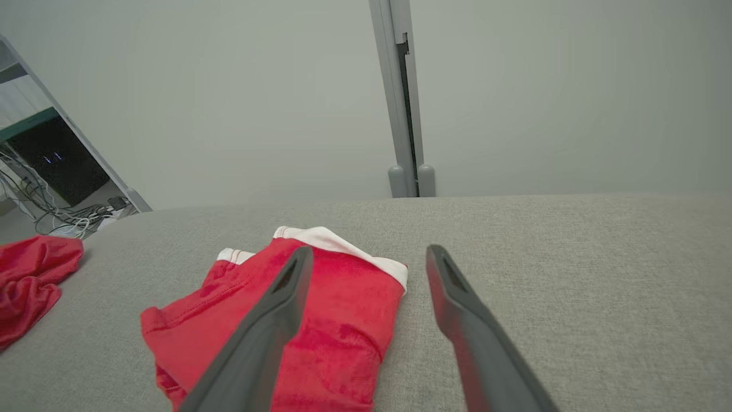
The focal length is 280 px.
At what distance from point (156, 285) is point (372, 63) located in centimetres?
51.2

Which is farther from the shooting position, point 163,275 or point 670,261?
point 163,275

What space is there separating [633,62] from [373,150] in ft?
1.593

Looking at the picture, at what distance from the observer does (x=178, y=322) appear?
0.189 metres

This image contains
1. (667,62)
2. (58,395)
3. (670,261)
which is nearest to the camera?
(670,261)

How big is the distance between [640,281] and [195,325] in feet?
1.052

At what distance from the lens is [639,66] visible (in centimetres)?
43.2

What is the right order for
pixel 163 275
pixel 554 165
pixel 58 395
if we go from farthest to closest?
pixel 554 165
pixel 163 275
pixel 58 395

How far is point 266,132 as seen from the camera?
69.7cm

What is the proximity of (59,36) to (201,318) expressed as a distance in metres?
0.964

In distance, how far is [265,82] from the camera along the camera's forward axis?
61.6 cm

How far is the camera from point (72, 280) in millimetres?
379

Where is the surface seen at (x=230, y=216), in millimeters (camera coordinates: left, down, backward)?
(203, -18, -423)

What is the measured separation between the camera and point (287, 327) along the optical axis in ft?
0.261

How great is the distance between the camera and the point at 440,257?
99 mm

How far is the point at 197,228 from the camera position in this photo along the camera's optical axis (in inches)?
16.31

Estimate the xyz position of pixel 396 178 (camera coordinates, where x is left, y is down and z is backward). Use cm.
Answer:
(-7.6, -12.0, -68.2)

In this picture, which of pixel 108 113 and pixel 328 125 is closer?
pixel 328 125

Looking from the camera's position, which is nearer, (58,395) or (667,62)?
(58,395)

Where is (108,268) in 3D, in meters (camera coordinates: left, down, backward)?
(0.353, 0.055, -0.377)

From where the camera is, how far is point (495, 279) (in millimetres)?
232

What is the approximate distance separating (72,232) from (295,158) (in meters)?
1.363
